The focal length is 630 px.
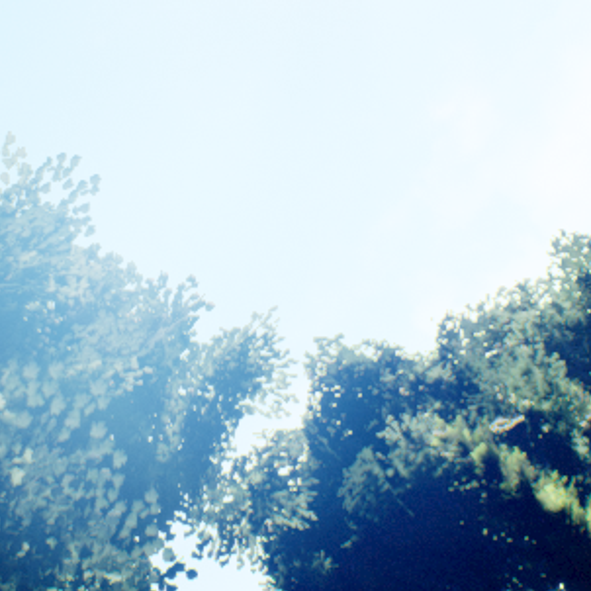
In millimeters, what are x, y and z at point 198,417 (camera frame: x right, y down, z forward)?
(-5990, 6801, 37975)

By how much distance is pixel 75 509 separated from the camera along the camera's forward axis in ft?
57.6

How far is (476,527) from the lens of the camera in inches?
1886

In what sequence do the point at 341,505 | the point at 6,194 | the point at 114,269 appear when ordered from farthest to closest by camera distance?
the point at 341,505 → the point at 114,269 → the point at 6,194

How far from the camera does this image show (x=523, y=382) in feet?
169

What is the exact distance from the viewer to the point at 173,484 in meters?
31.5

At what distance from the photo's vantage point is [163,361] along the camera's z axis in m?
34.5

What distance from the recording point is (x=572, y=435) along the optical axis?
173 feet

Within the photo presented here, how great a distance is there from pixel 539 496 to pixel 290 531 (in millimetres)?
21288

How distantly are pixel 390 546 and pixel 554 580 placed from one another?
11.0 m

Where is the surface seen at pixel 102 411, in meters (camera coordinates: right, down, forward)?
(-7.80, 4.47, 25.09)

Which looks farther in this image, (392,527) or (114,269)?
(392,527)

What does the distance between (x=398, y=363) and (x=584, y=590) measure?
21.0 meters

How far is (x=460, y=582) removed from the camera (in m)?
47.7

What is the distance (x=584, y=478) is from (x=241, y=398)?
30.3 meters

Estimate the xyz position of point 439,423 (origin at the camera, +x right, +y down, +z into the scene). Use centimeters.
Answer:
(829, 737, 4359)

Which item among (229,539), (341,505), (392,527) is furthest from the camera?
(341,505)

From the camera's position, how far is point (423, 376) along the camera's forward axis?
2253 inches

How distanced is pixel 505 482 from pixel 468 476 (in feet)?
7.14

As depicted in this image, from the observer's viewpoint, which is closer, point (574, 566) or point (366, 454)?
point (574, 566)

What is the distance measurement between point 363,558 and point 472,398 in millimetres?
19964

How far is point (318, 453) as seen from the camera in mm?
53990
